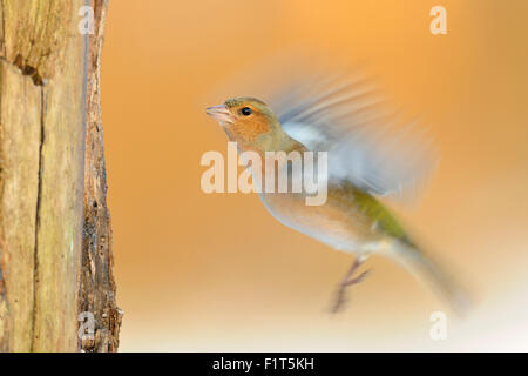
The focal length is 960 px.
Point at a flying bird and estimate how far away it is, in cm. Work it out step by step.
Position in the image: (347, 172)
Endpoints: (275, 96), (465, 303)
Size in the image = sqrt((465 - 275)^2 + (303 - 96)^2) = 281 px
Actual size ≈ 12.9 cm
Depth = focal length * actual size / size in the image = 960 * 12.9 / 281 = 44.1 cm
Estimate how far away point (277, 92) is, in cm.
46.0
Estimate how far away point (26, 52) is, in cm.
38.4
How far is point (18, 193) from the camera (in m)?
0.376
